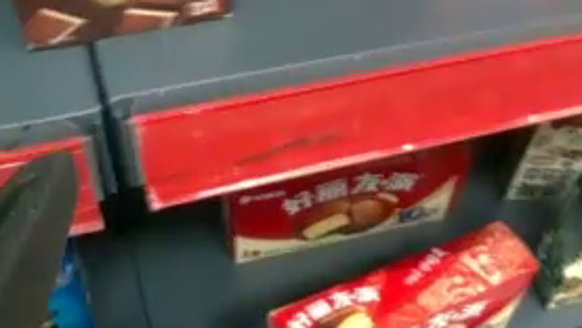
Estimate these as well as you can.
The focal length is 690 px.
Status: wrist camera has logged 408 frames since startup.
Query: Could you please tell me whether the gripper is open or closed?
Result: Can't tell from this view
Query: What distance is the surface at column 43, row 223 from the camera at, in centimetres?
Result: 10 cm
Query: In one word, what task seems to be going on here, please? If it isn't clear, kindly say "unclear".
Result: Unclear
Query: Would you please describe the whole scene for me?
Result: The slightly blurry photo shows dark grey shelves with red strips along their front edges. Two red boxes with Chinese writing and pictures of round snacks sit on the lower shelf, and part of a brown box is visible on the upper one. A dark, pointed shape that looks like a gripper finger reaches in from the left.
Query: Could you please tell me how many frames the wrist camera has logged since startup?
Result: 408 frames
